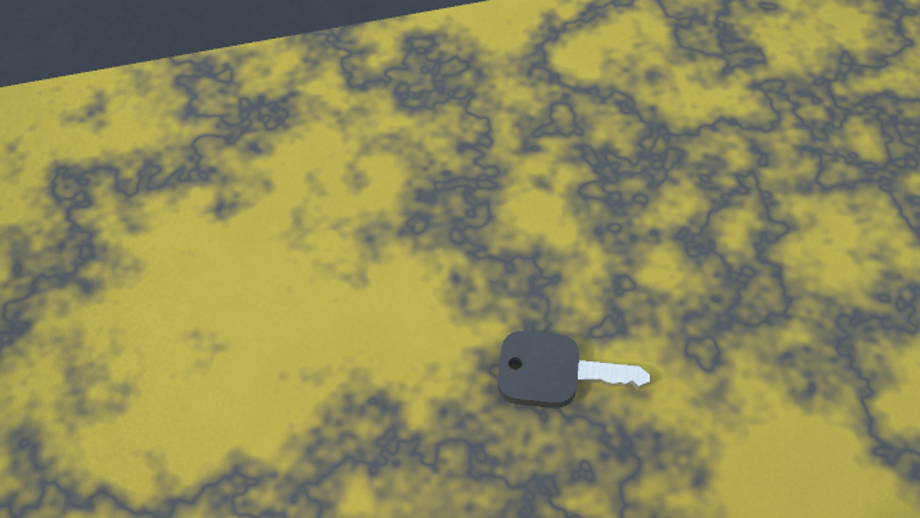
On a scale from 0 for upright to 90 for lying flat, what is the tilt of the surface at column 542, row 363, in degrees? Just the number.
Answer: 90
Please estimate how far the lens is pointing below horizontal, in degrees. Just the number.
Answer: 55
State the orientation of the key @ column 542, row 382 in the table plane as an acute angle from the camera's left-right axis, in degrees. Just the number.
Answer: 7
